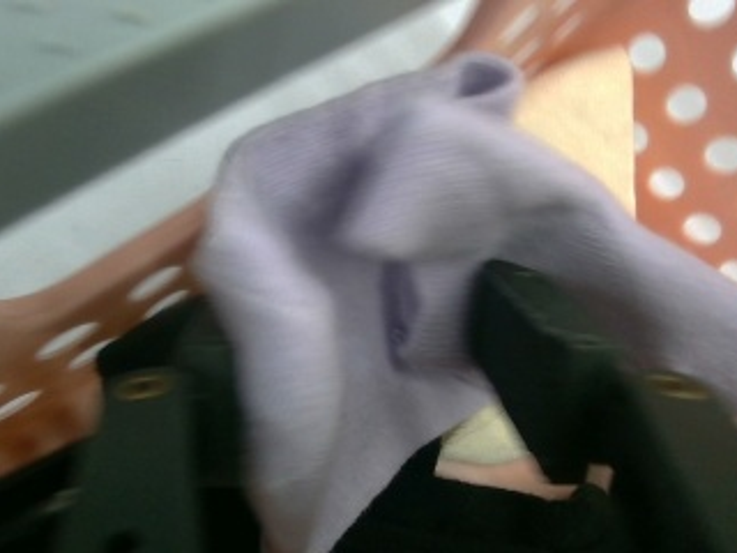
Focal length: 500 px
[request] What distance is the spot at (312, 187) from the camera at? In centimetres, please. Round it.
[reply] It's roughly 8 cm from the lens.
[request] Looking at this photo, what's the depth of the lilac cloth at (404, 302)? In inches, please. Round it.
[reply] Roughly 4 in.
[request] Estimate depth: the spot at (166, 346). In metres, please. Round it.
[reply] The camera is 0.08 m from the spot at (166, 346).
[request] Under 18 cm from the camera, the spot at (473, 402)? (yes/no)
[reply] Yes.
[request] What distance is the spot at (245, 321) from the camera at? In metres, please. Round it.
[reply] Approximately 0.07 m.
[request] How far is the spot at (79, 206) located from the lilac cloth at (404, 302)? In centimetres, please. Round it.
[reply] They're about 8 cm apart.
